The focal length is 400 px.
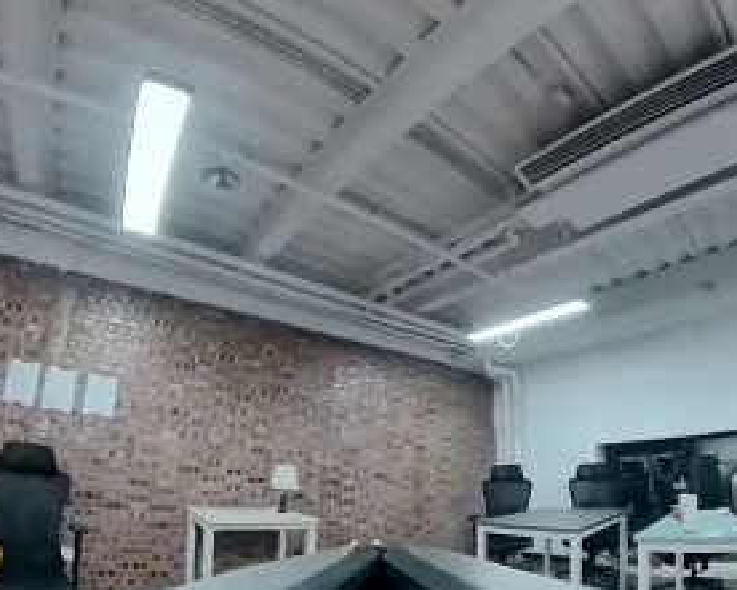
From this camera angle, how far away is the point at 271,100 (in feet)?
6.851

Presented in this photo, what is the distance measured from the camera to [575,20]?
153.9 centimetres

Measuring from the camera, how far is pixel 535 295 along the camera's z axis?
4139mm

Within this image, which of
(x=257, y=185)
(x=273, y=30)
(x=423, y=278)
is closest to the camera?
(x=273, y=30)

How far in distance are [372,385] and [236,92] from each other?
2828mm

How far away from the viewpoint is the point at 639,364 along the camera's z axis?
3626mm

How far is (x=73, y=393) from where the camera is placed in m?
2.346

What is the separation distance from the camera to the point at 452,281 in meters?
3.558

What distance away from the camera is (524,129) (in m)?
2.181

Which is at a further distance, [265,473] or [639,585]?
[265,473]

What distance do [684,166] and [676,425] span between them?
8.865 ft

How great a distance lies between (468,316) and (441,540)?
8.432 ft

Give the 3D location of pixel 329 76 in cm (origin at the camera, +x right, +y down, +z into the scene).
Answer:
(-19.6, -112.5, 196.2)

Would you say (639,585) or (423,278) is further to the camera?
(423,278)

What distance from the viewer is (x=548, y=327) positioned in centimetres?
402.0

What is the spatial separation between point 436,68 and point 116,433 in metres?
2.916

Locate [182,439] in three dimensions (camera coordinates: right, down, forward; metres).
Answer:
(-1.388, 1.044, 2.693)

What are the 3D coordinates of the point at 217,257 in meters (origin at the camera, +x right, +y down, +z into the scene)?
(-1.088, -0.286, 2.825)

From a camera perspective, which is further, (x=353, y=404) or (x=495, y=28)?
(x=353, y=404)

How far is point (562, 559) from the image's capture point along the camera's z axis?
11.264 feet

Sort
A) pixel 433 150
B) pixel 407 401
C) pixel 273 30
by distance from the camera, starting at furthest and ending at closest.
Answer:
pixel 407 401 > pixel 433 150 > pixel 273 30

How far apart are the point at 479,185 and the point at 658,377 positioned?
275.2 centimetres

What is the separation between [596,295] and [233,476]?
3867 mm
